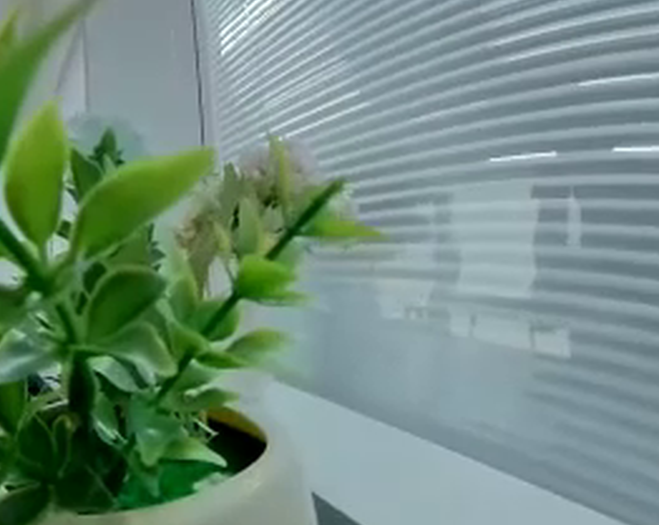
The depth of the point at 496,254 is 45.5 cm.
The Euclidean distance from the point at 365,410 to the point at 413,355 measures 11.5 cm.
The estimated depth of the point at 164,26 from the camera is 95.2 cm.
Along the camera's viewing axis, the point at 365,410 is 56.2 cm out.
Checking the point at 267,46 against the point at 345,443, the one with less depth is the point at 345,443.
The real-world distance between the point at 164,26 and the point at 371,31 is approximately 71.6 cm.
